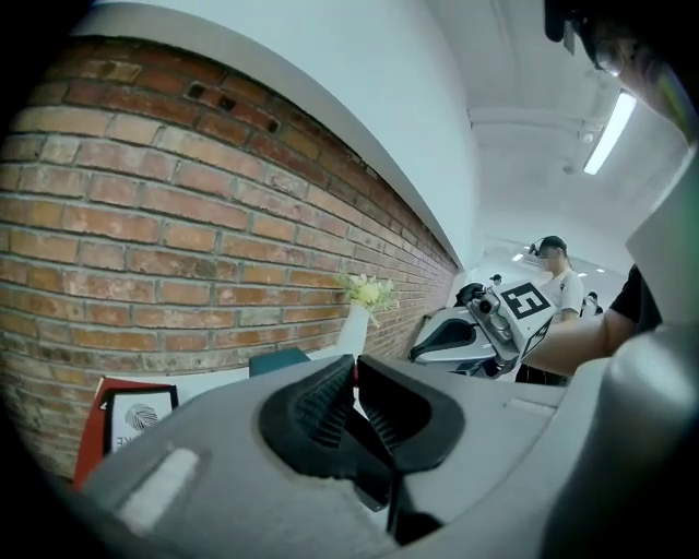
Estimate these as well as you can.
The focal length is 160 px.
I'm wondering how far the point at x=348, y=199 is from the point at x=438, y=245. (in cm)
about 115.9 cm
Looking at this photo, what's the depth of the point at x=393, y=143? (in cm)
about 38.9 cm
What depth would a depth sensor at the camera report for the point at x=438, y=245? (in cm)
about 136.7 cm
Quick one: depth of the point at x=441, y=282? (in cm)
about 183.5 cm
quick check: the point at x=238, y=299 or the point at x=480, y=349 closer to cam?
the point at x=480, y=349
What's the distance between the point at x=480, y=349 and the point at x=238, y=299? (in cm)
about 46.8 cm
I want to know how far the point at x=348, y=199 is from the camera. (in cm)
about 51.5 cm
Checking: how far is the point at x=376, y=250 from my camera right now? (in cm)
about 70.1 cm
